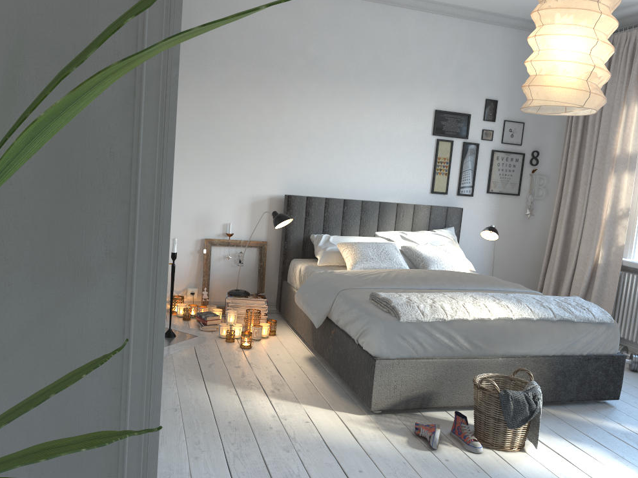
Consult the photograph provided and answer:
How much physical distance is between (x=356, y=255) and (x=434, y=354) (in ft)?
4.57

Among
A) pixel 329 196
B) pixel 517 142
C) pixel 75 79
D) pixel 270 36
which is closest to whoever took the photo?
pixel 75 79

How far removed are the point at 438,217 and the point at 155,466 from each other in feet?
14.4

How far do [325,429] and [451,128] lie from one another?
3403mm

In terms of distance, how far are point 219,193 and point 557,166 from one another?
11.1 feet

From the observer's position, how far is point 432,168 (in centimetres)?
533

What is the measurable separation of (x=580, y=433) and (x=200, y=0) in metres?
4.02

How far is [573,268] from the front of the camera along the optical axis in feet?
16.9

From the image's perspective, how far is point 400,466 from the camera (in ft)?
8.23

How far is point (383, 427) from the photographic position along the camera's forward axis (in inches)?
114

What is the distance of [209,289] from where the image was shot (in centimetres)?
487

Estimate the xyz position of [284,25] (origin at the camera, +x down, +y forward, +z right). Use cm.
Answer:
(-177, 476, -29)

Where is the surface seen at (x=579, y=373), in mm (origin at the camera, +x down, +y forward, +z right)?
(794, 3361, 1533)

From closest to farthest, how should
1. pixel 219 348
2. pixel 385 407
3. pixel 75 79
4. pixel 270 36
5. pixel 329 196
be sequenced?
1. pixel 75 79
2. pixel 385 407
3. pixel 219 348
4. pixel 270 36
5. pixel 329 196

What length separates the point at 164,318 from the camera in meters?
1.07

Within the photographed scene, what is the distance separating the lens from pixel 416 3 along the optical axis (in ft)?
16.4

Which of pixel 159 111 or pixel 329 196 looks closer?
pixel 159 111

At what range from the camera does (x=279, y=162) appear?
16.1ft

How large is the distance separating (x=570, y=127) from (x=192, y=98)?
343 centimetres

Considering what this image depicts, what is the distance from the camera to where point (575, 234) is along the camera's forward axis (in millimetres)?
5182

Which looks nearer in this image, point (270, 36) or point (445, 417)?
point (445, 417)

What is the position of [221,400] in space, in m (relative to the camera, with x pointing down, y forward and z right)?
(0.86, 3.05, -0.52)

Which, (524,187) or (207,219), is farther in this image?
(524,187)
